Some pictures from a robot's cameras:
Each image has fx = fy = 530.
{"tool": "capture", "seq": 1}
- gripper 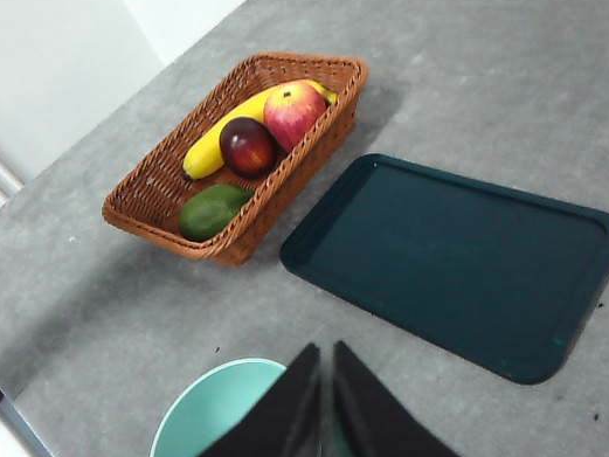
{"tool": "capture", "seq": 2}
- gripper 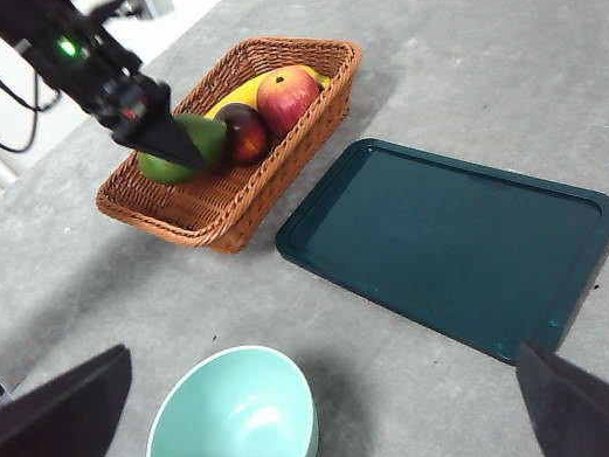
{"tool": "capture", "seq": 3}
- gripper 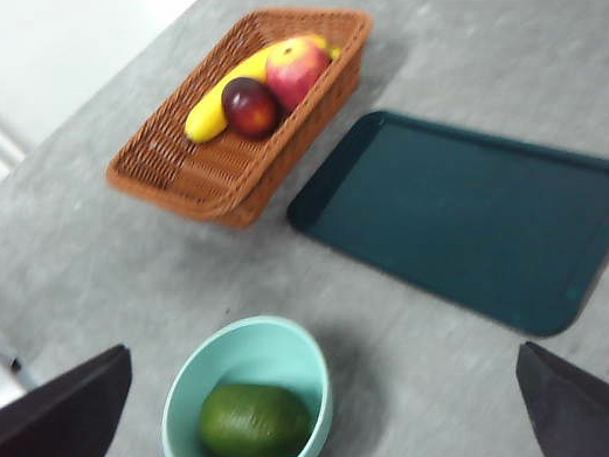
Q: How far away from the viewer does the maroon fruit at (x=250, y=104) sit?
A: About 54.2cm.
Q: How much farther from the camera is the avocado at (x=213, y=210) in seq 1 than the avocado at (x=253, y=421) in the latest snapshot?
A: 16.7cm.
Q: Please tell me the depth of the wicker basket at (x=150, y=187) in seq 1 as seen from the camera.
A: About 60.2cm.
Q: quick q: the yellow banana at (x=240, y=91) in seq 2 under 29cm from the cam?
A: Nope.
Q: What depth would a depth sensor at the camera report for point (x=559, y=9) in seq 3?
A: About 54.0cm.
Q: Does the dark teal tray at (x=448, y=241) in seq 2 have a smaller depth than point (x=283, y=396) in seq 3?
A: Nope.
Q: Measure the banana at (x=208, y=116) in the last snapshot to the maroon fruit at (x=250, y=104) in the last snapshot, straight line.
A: About 6.1cm.
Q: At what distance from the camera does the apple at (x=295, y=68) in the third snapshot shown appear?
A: About 53.3cm.
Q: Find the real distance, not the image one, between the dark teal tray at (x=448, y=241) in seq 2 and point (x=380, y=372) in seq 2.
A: About 12.6cm.
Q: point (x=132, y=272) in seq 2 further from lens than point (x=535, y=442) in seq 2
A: Yep.
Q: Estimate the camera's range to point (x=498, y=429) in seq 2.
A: About 34.1cm.
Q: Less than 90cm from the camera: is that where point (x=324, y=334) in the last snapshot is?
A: Yep.
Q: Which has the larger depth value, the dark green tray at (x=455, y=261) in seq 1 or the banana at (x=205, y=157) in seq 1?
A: The banana.
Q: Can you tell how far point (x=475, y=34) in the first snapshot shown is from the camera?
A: About 64.8cm.
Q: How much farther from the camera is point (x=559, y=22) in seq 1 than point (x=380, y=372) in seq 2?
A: 20.8cm.
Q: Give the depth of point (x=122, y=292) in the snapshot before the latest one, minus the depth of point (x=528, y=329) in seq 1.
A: 17.2cm.
